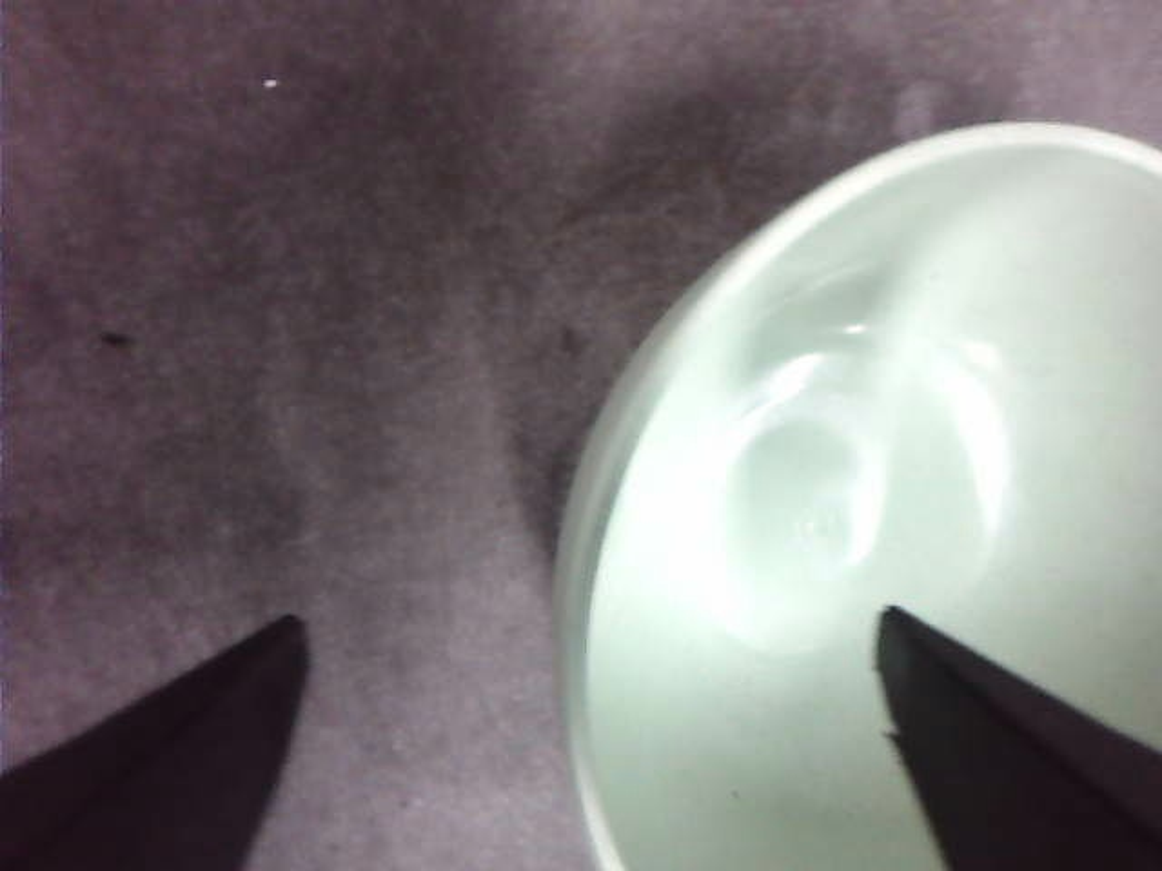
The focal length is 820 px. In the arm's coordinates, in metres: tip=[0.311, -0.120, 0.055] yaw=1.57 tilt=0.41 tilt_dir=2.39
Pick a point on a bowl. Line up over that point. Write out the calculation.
Bowl: at (854, 492)
Spot straight below the gripper: (579, 612)
Error right in the image ≈ 0.064 m
Error up in the image ≈ 0.015 m
Image right, in the arm's axes = (cos(yaw), sin(yaw)) = (cos(1.57), sin(1.57)) = (0.001, 1.000)
Image up, in the arm's axes = (-sin(yaw), cos(yaw)) = (-1.000, 0.001)
Move = error right × image right + error up × image up = 0.064 × (0.001, 1.000) + 0.015 × (-1.000, 0.001) = (-0.015, 0.064) m
New position = tip + move = (0.311, -0.120) + (-0.015, 0.064) = (0.296, -0.056) m
Distance to move = √((-0.015)² + 0.064²) = 0.066 m
Lined up before moving (within 0.02 m)? 0.066 ≥ 0.02, so no
